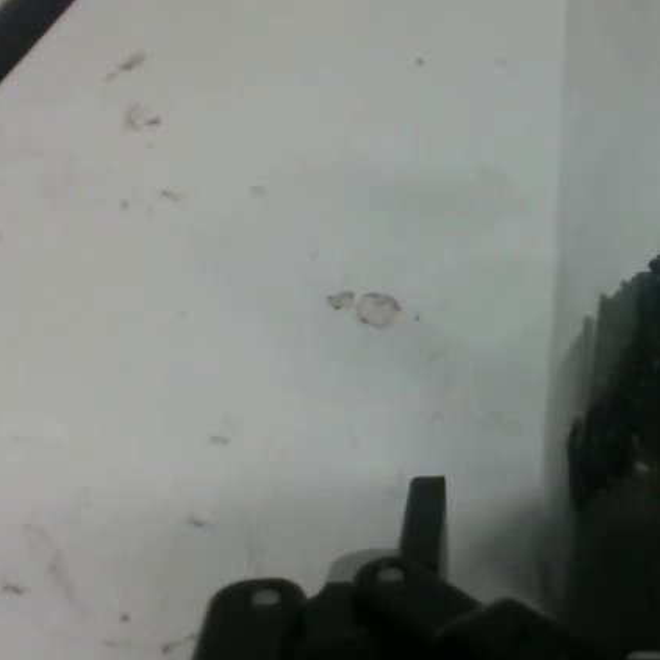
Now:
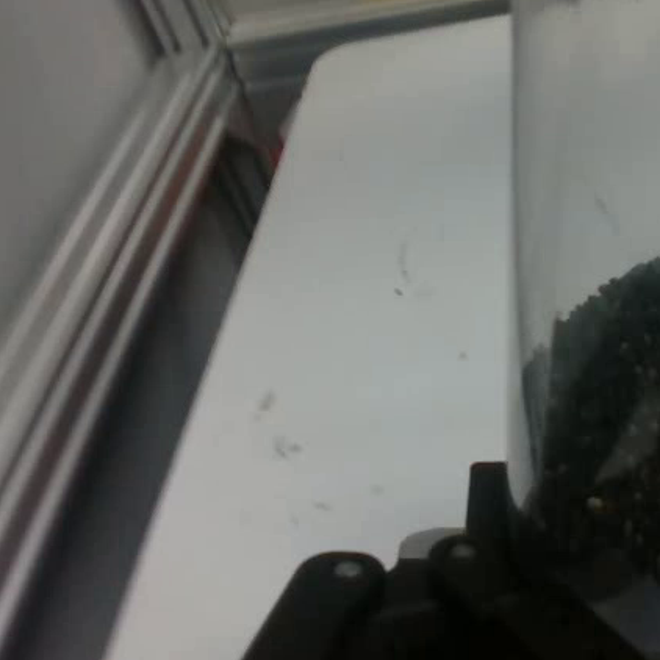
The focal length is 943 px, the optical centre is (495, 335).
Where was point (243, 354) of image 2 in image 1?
[118, 7]
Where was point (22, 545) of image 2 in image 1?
out of view
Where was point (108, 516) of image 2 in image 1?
out of view
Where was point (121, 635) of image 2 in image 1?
out of view
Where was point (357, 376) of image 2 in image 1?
[267, 59]
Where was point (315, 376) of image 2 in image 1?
[209, 49]
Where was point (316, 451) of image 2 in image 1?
[184, 132]
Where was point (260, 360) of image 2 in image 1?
[139, 17]
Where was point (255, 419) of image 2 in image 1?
[110, 81]
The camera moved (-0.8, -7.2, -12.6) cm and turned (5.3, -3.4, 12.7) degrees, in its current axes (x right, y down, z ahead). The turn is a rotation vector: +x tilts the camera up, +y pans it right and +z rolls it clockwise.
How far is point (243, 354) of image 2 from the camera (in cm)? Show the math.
In image 1: (118, 7)
Lens distortion: small
Without the rotation = (118, 7) rotated by (-5.3, 3.4, -12.7) degrees = (139, 187)
Shift in y = 187 − 354 = -167 px
Pixels from centre = 187 − 335 = -148 px
Depth = (focal length × move down − pixels from centre × move ahead) ÷ shift = (943 × (-7.2) − (-148) × (-12.6)) ÷ (-167) = (-6789.6 − 1864.8) ÷ (-167) = -8654.4 ÷ (-167) = 51.8 cm
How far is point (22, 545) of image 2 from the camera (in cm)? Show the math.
In image 1: out of view, so can't triangulate
Depth by eye ≈ 53.5 cm
